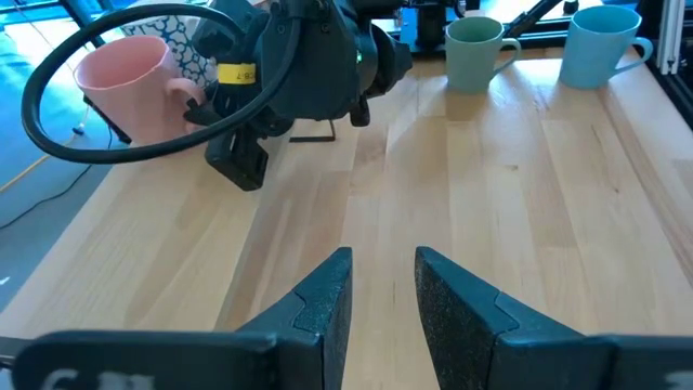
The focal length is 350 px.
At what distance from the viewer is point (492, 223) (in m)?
0.440

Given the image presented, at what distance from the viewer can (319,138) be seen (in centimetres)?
59.6

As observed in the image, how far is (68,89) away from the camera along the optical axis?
8.421 feet

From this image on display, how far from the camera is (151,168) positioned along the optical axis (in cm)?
37.9

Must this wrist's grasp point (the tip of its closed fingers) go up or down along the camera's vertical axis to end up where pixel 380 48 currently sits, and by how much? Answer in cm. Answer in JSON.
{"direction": "up", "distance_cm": 13.7}

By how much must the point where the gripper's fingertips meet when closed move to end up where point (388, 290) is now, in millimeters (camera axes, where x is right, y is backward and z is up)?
(34, -296, -88)

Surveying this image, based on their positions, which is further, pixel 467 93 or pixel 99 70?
pixel 467 93

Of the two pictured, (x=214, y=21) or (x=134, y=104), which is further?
(x=134, y=104)

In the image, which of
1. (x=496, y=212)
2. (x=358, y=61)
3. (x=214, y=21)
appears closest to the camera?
(x=358, y=61)

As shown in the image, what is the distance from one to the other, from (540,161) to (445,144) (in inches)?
5.29

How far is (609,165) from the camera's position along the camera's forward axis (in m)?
0.467

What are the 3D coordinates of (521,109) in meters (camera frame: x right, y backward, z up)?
(0.276, -0.561, 0.143)

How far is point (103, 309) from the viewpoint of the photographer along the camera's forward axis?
27.7cm

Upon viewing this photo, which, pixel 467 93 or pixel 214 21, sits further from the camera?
pixel 467 93

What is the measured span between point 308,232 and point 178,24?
28.8cm

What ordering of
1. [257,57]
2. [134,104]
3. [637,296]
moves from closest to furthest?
[257,57] → [134,104] → [637,296]

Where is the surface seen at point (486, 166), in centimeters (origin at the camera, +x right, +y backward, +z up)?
(19.5, -49.9, 4.6)

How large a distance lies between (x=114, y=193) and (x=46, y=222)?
187.2 cm

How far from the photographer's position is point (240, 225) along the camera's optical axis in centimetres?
31.0

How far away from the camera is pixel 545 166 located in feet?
1.583

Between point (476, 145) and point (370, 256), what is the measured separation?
242 millimetres

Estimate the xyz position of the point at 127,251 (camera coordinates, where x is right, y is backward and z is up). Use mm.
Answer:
(-199, -311, -48)

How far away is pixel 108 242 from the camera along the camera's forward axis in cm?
32.2

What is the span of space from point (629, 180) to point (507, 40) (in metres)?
0.280

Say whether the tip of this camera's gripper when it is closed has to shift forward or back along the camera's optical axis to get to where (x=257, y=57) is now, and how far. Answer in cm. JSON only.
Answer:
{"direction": "forward", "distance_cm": 15.3}

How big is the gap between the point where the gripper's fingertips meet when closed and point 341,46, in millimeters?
139

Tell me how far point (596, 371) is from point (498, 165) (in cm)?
50.0
